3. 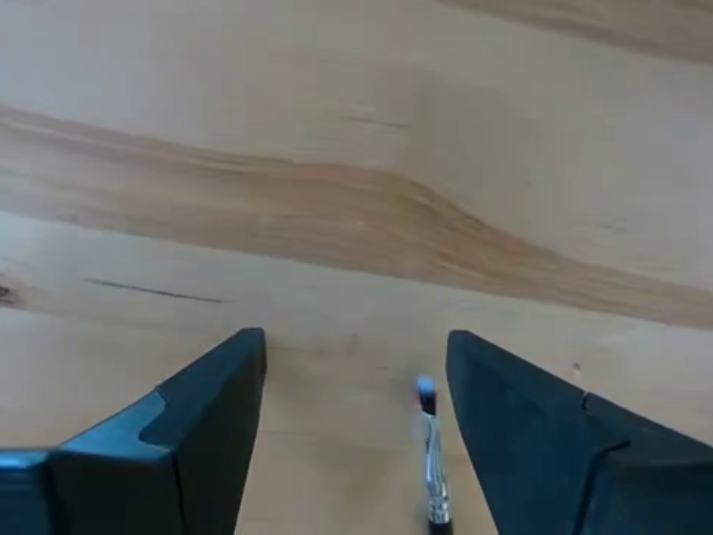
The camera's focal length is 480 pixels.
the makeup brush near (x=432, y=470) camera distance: 12 centimetres
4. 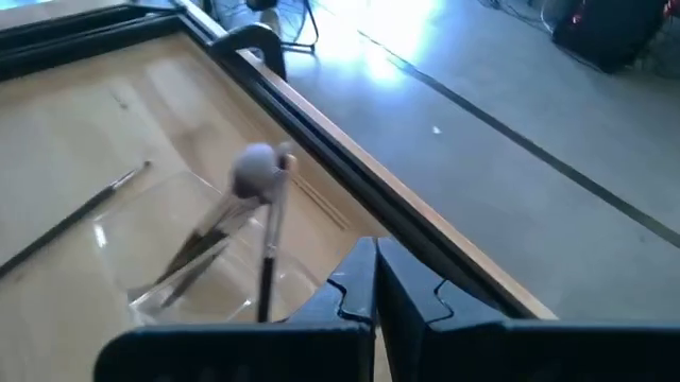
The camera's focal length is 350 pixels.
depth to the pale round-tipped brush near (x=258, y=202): 15 centimetres
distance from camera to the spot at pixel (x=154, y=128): 34 centimetres
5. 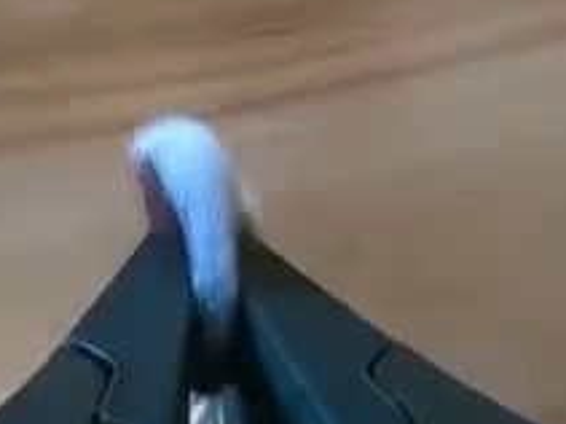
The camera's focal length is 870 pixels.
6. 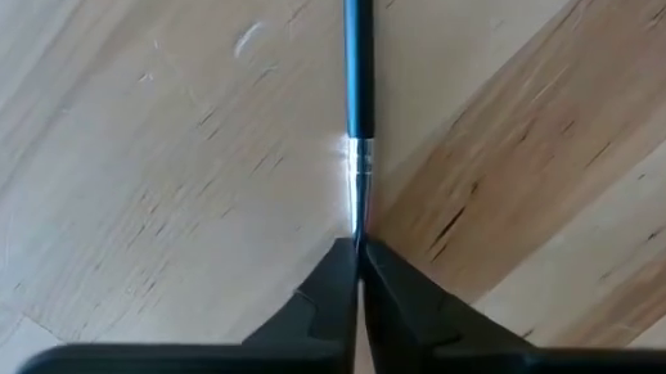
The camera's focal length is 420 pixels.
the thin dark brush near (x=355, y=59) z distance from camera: 8 centimetres
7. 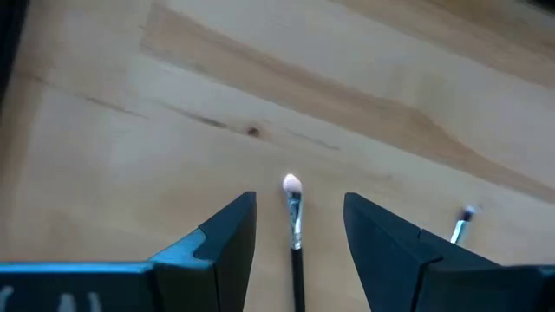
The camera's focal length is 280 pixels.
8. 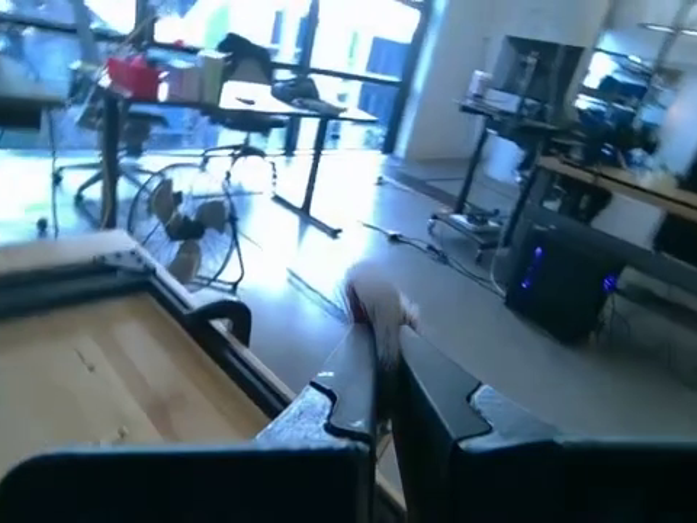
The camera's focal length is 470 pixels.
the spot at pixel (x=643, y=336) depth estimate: 288 centimetres
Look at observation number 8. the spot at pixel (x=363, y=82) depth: 490 centimetres
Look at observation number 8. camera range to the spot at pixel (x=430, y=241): 349 centimetres
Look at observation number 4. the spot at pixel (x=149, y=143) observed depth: 32 centimetres
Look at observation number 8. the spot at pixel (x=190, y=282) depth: 206 centimetres
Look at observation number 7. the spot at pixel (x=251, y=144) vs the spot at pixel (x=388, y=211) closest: the spot at pixel (x=388, y=211)
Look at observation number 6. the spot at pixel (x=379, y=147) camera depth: 8 centimetres
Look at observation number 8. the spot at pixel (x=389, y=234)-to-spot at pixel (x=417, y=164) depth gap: 208 centimetres
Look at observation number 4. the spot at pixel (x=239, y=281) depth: 24 centimetres
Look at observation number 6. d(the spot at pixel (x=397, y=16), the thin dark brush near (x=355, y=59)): 1 centimetre
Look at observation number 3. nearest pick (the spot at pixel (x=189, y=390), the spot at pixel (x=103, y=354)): the spot at pixel (x=189, y=390)
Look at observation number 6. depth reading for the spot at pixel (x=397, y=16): 8 centimetres
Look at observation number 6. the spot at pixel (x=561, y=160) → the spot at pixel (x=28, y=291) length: 12 centimetres
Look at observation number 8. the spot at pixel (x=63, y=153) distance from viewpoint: 312 centimetres
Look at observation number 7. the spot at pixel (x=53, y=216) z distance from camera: 13 centimetres
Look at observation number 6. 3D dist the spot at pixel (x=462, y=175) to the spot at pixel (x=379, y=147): 2 centimetres
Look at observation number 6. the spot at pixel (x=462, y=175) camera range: 9 centimetres
